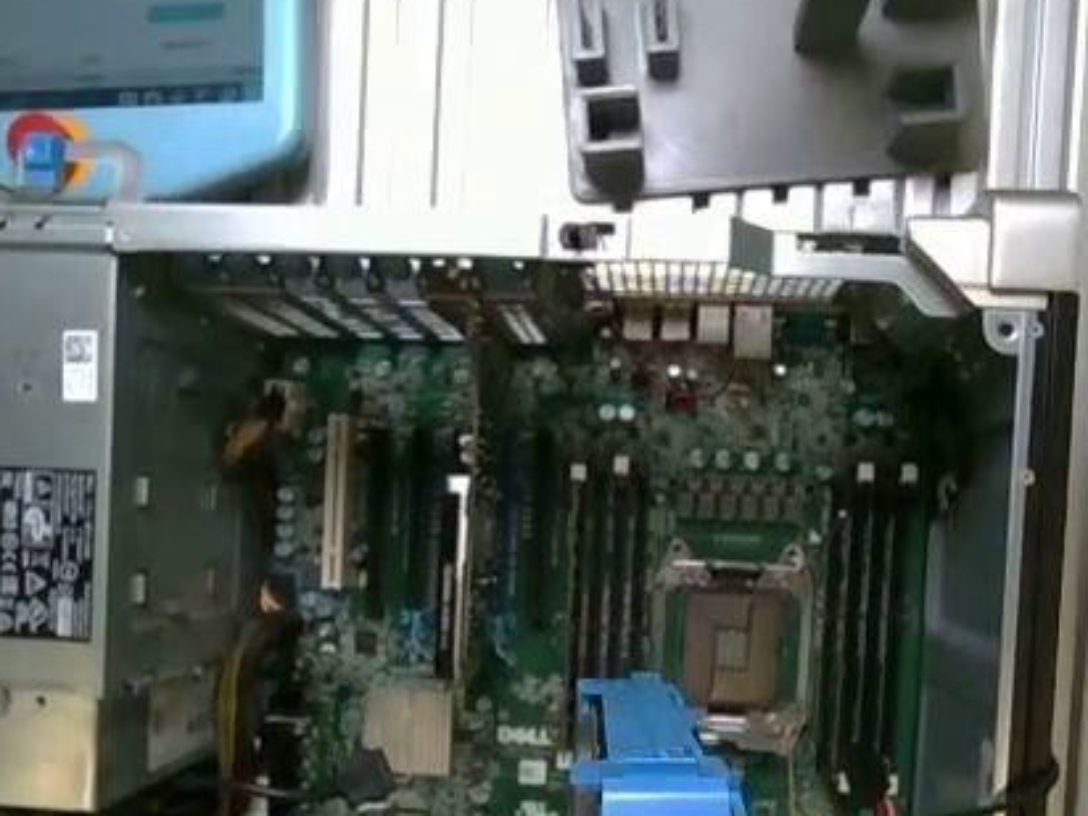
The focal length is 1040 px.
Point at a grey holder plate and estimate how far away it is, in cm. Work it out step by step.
Location: (695, 96)
Edges: (566, 61), (977, 50)
Span in the image = √((977 - 566)² + (61 - 50)²) = 411 px
Physical span ≈ 20.4 cm
Depth = focal length · physical span / span in the image = 1040 · 20.4 / 411 = 51.6 cm
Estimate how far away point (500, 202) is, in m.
0.533
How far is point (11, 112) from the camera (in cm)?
51.5
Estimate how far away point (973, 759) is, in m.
0.399
